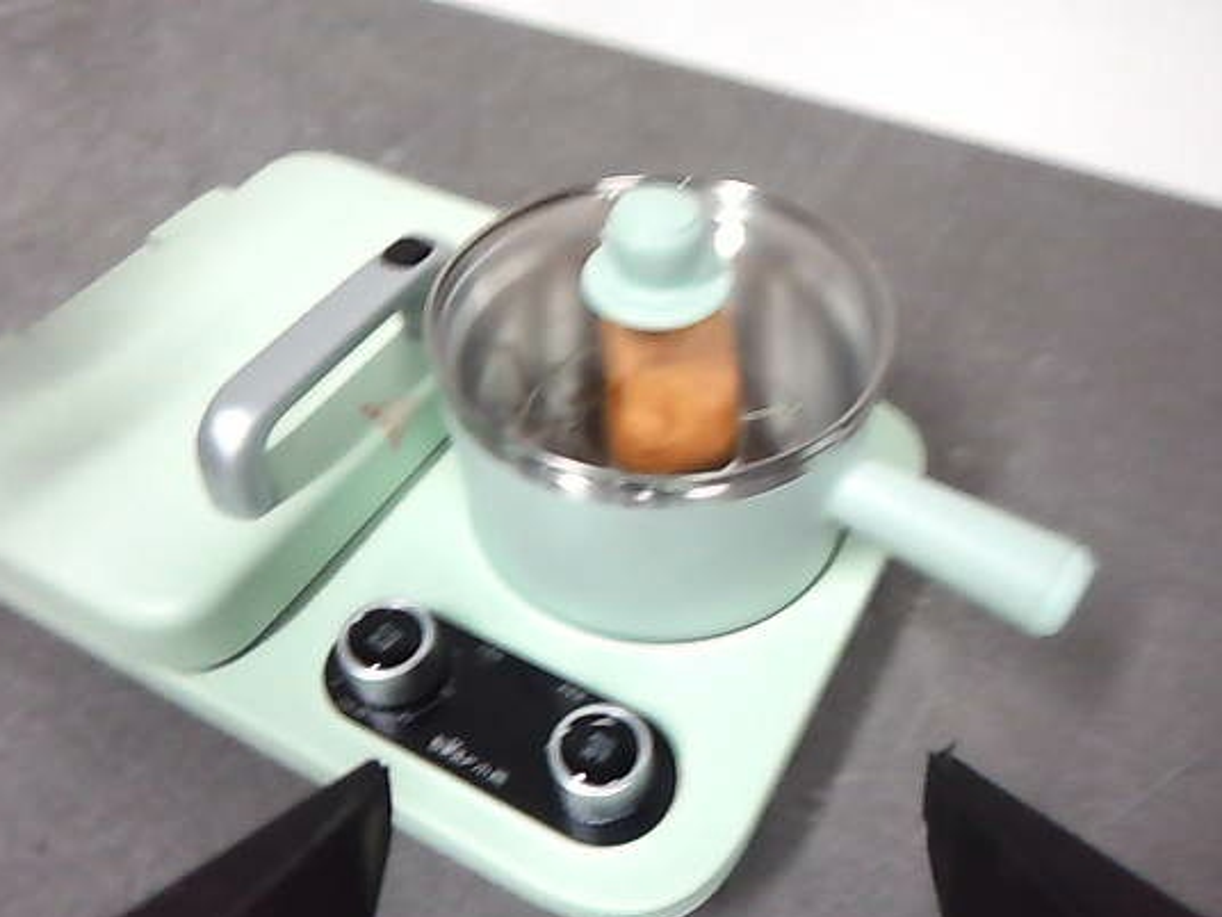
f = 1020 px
The lid near (634, 249): how long? I need it in cm. 15.6
Measured side to side, is the lid near (634, 249) larger than 20 centimeters? No.
What's the camera depth reading for the lid near (634, 249)? I need it in cm. 31.8
